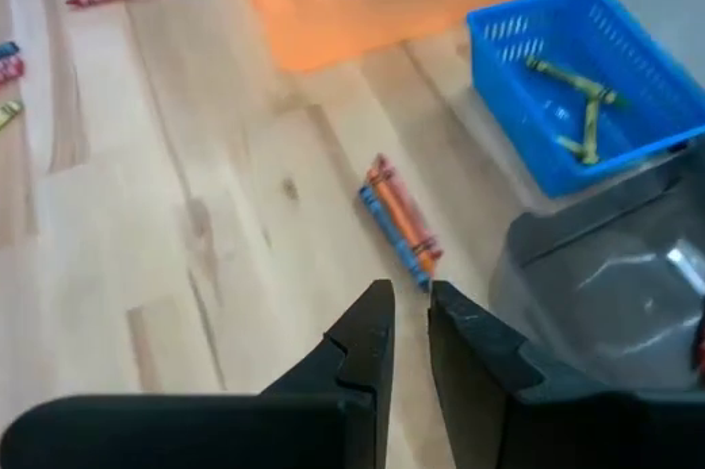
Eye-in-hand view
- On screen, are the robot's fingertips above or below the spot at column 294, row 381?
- above
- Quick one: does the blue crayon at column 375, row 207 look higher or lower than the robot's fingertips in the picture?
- higher
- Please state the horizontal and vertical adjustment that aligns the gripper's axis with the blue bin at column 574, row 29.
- right 14.9 cm, up 8.4 cm
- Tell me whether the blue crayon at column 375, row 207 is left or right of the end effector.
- left
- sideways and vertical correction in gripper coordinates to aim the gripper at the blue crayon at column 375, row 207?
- left 1.3 cm, down 3.7 cm
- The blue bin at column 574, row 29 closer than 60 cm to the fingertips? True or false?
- true
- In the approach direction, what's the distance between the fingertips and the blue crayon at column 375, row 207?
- 19.6 cm
